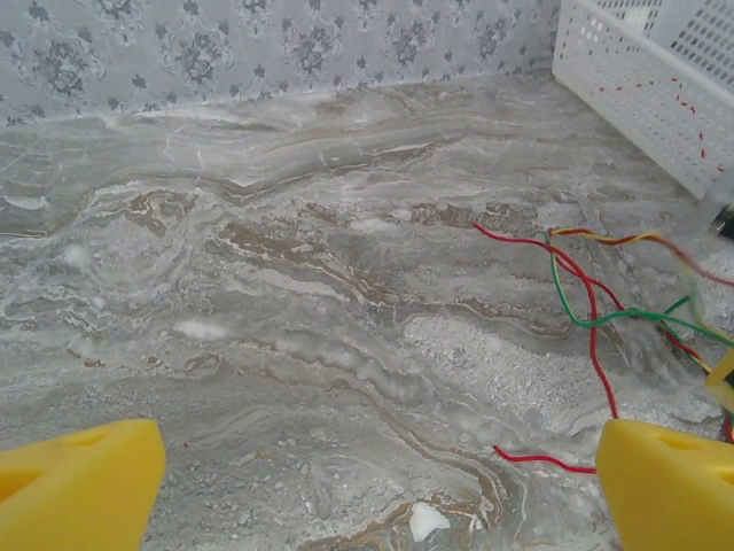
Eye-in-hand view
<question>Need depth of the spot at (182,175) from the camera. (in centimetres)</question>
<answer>37.8 cm</answer>
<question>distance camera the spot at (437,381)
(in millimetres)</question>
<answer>294 mm</answer>
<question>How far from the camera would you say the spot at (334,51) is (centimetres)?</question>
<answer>48.1 cm</answer>
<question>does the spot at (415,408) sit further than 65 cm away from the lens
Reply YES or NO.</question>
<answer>NO</answer>
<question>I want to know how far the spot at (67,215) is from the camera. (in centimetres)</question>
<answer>33.5 cm</answer>
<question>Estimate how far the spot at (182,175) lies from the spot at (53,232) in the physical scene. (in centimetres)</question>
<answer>10.5 cm</answer>
